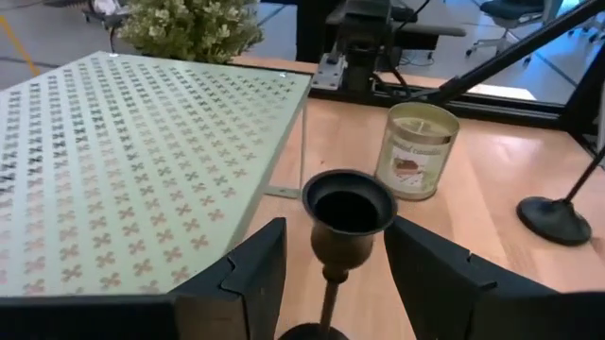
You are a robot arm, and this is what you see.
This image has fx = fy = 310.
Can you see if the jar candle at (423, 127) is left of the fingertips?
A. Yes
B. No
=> B
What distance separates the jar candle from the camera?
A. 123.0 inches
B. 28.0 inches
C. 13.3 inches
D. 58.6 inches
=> C
